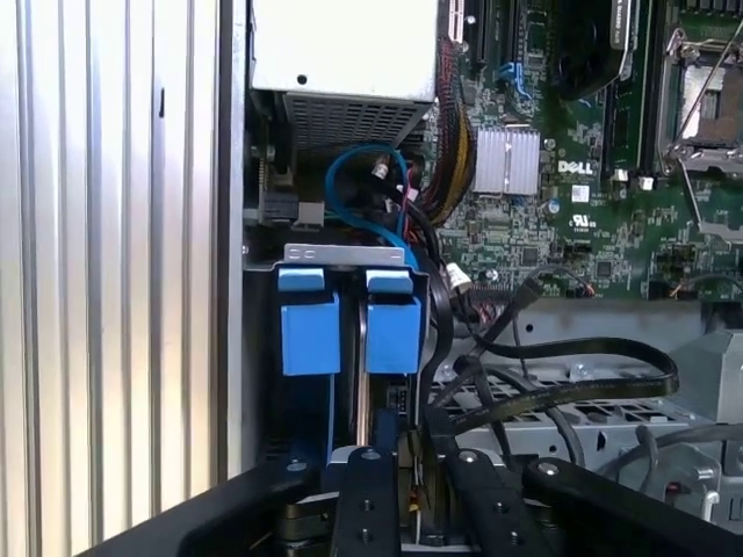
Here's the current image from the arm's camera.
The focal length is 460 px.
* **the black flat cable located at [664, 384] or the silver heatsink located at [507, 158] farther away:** the silver heatsink
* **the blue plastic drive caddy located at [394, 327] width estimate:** 0.8 inches
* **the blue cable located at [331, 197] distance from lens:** 9.0 inches
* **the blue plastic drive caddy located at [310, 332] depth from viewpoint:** 6.6 inches
